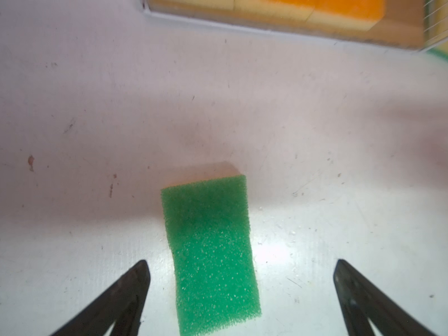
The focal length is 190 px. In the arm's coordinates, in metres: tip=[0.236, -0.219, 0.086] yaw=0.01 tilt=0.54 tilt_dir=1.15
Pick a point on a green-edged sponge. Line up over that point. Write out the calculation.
Green-edged sponge: pixel (204, 207)
Going straight down, the gripper lands at: (219, 232)
Offset right in the picture ≈ -0.013 m
Offset up in the picture ≈ 0.020 m
Picture right, in the arm's axes = (cos(yaw), sin(yaw)) = (cos(0.01), sin(0.01)) = (1.000, 0.010)
Picture up, in the arm's axes = (-sin(yaw), cos(yaw)) = (-0.010, 1.000)
Move = offset right * picture right + offset up * picture up = -0.013 * (1.000, 0.010) + 0.020 * (-0.010, 1.000) = (-0.013, 0.020) m
New position = tip + move = (0.236, -0.219) + (-0.013, 0.020) = (0.223, -0.199) m
Length of the move = sqrt((-0.013)^2 + 0.020^2) = 0.024 m
Lined up to begin with (within 0.02 m)? 0.024 >= 0.02, so no
